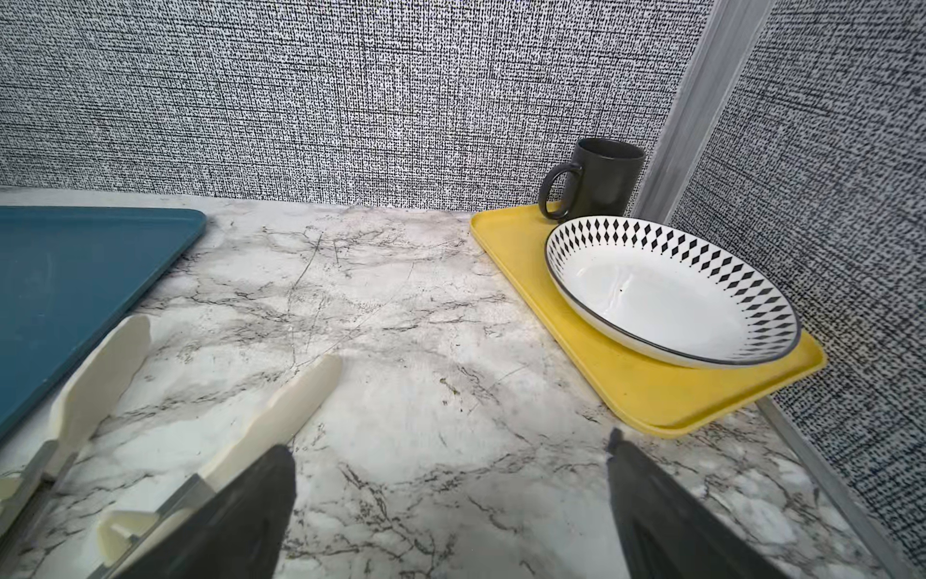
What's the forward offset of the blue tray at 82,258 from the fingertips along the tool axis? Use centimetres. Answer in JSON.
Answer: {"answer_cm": 22.5}
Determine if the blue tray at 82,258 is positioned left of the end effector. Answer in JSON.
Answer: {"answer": true}
